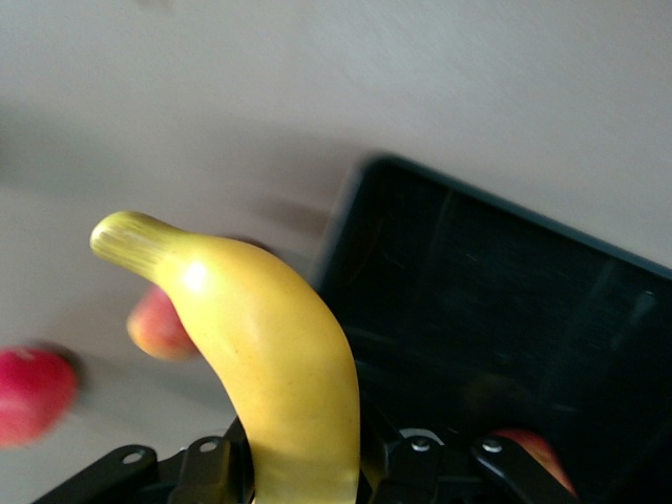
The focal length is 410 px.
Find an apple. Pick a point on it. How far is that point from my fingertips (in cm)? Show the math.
Where the fingertips would meet: pixel (313, 410), depth ≈ 16.4 cm
Apple: pixel (38, 380), depth ≈ 32.5 cm
Ahead = object depth − fingertip depth = 32.5 − 16.4 = 16.1 cm
Right of the fingertips ≈ -23.2 cm
Down from the fingertips ≈ 3.8 cm
Total distance = √(ahead² + right² + down²) = √(16.1² + (-23.2)² + 3.8²) = 28.5 cm
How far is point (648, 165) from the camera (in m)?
0.26
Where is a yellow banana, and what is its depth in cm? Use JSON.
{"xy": [274, 343], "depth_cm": 10.7}
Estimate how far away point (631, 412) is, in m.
0.32
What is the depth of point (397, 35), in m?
0.25
